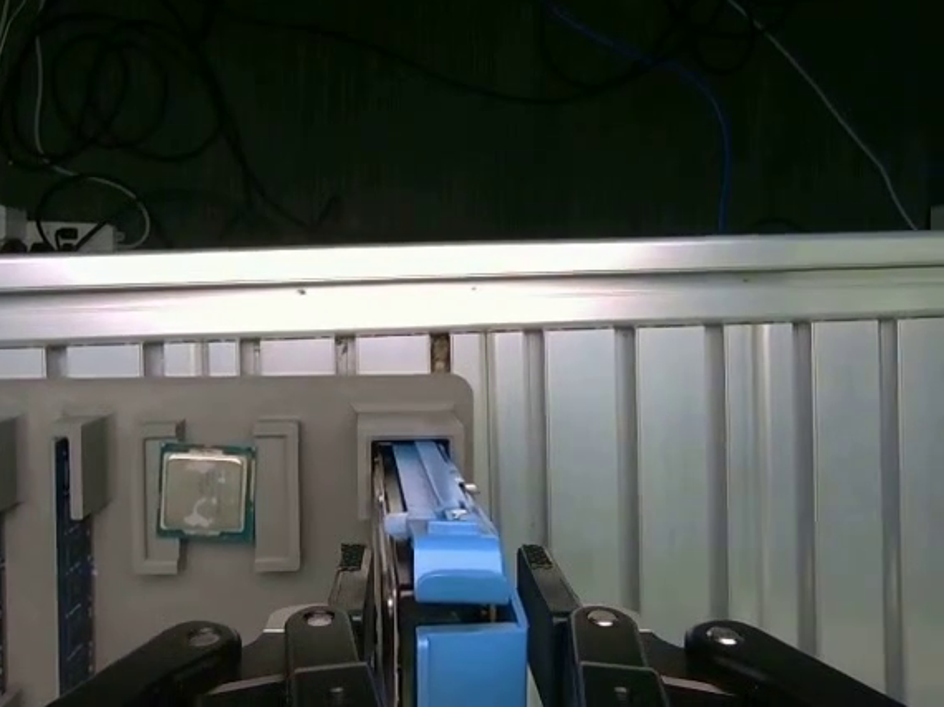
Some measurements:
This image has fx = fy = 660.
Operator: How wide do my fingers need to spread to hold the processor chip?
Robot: Roughly 36 mm.
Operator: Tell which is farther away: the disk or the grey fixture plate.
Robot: The grey fixture plate.
